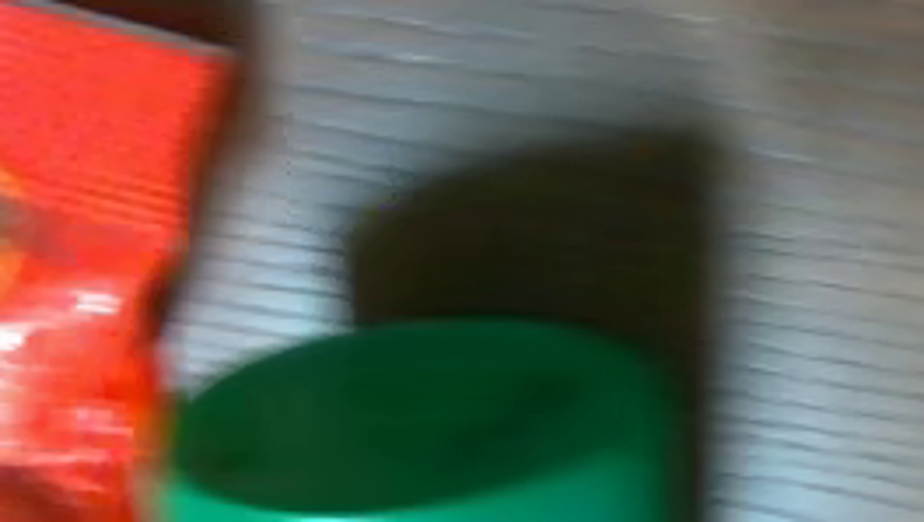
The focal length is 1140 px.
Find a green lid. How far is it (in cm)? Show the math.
Position in the image: (414, 492)
Edges: (166, 507), (666, 507)
Span in the image = 666 - 166 = 500 px
Actual span ≈ 6.1 cm
Depth = focal length · actual span / span in the image = 1140 · 6.1 / 500 = 13.9 cm
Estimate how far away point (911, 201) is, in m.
0.163
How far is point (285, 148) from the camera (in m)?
0.171
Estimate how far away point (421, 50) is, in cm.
16.3
